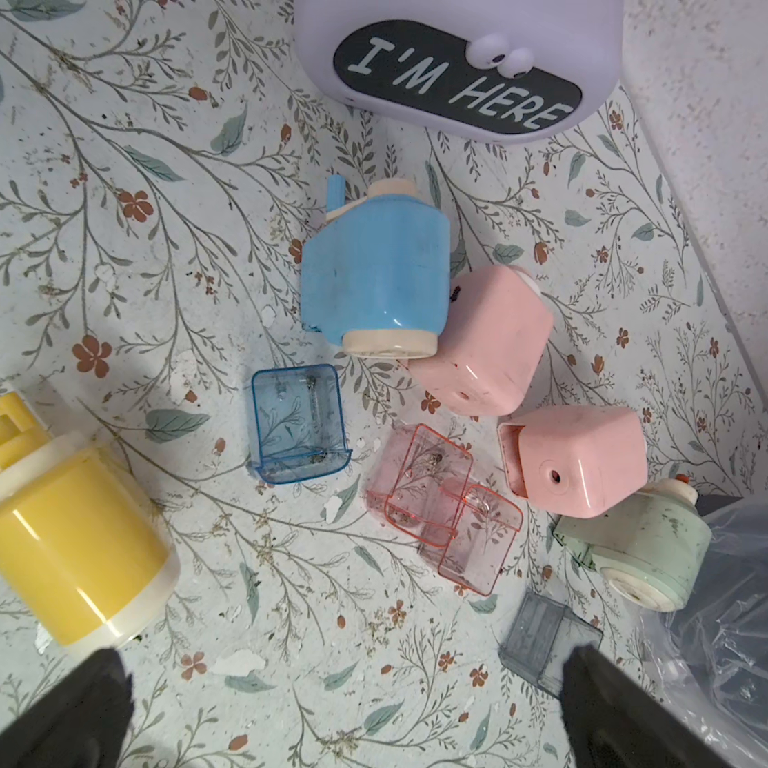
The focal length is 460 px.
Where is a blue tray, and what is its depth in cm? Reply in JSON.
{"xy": [295, 424], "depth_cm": 27.9}
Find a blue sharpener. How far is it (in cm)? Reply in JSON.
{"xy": [376, 277], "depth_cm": 21.2}
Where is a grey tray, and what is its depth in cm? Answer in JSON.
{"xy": [544, 638], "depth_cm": 36.9}
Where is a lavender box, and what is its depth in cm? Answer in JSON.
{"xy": [456, 86], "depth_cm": 26.3}
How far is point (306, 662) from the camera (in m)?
0.29
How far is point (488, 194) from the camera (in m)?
0.34
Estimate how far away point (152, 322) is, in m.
0.24
